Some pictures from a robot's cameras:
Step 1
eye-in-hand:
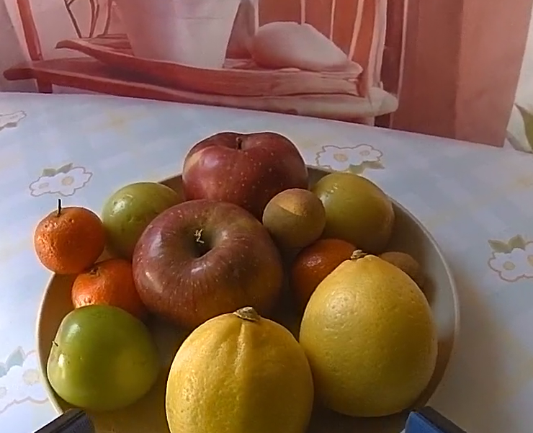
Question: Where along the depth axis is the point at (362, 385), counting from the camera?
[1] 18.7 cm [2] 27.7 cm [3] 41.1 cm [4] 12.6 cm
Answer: 1

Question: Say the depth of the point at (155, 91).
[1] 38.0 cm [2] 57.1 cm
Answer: 2

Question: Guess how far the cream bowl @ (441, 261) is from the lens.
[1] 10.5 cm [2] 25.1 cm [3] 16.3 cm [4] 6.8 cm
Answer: 2

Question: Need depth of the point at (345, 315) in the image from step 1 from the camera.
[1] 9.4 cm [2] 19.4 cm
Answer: 2

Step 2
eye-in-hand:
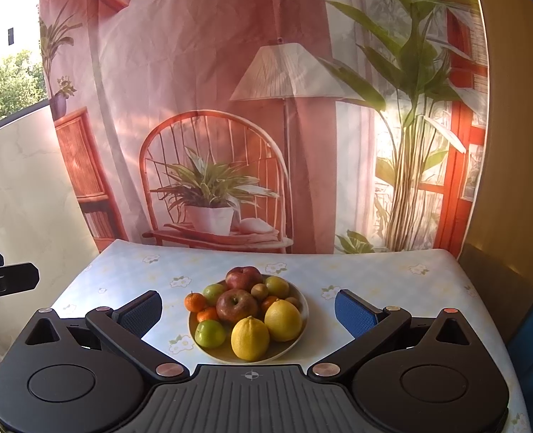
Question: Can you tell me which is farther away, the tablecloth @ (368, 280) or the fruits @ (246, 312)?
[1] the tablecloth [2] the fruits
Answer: 1

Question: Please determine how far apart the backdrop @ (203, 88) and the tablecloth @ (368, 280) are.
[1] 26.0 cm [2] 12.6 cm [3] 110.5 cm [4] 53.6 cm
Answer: 4

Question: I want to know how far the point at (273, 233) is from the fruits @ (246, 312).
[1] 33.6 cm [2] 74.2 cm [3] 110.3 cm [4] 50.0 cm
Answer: 1

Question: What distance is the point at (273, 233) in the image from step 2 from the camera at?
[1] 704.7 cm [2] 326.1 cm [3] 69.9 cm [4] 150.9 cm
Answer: 3

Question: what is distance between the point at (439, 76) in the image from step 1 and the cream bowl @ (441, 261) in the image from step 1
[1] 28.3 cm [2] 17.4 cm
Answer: 1

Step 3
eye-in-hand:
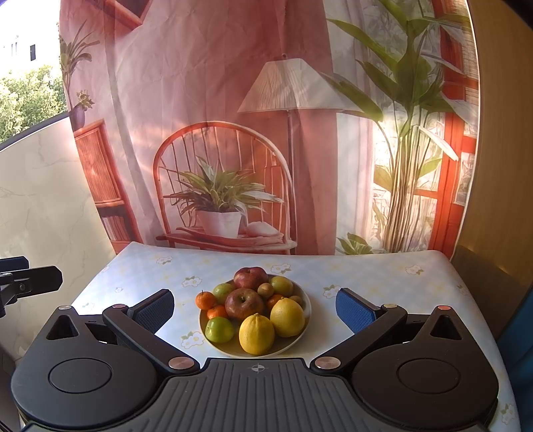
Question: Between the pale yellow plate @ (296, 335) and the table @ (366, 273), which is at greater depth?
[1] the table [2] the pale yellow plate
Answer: 1

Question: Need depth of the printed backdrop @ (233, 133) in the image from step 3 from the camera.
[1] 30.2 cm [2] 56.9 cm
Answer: 2

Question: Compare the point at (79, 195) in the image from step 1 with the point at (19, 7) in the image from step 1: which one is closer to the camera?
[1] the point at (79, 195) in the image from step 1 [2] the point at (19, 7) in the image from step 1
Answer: 1

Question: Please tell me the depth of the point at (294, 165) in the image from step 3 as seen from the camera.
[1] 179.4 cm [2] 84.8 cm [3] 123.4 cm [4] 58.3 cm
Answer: 4

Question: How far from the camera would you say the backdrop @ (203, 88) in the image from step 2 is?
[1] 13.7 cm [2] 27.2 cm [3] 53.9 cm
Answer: 3

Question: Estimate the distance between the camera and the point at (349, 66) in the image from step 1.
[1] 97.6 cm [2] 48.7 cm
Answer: 2

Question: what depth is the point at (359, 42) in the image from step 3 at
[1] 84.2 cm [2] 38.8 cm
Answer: 2

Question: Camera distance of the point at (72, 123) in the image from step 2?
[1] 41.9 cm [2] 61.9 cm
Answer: 2

